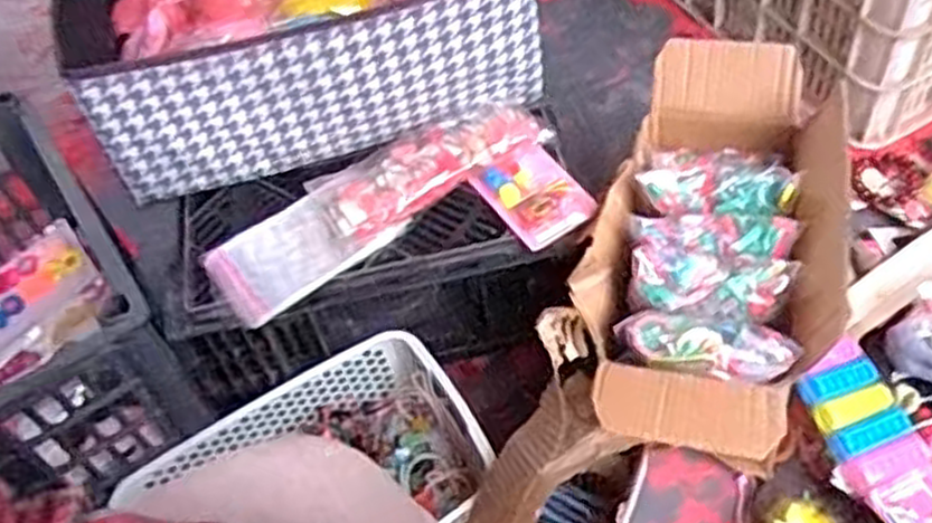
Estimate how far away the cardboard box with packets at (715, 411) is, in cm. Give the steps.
Opposite edges: (793, 49), (637, 445)
Physical size ≈ 37.1 cm
Size in pixels = √((793 - 637)² + (445 - 49)²) = 426 px
Focal length ≈ 870 px
Depth = focal length × physical size / size in pixels = 870 × 37.1 / 426 = 75.8 cm
